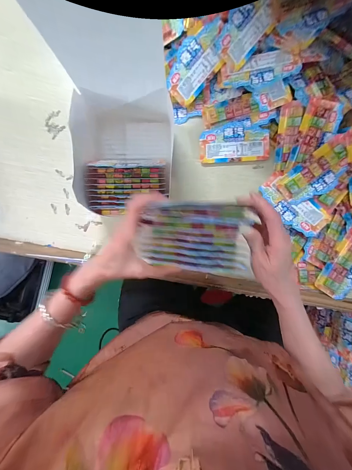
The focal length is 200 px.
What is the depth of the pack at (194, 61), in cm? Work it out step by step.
Edges: (223, 22), (169, 92)
Actual span ≈ 17.1 cm
Span in pixels = √((223 - 169)² + (92 - 22)²) = 88 px
Depth = focal length × actual span / span in pixels = 200 × 17.1 / 88 = 38.9 cm
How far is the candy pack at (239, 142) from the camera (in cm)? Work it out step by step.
Edges: (199, 144), (269, 139)
Actual span ≈ 14.8 cm
Span in pixels = √((269 - 199)² + (144 - 139)²) = 70 px
Depth = focal length × actual span / span in pixels = 200 × 14.8 / 70 = 42.3 cm
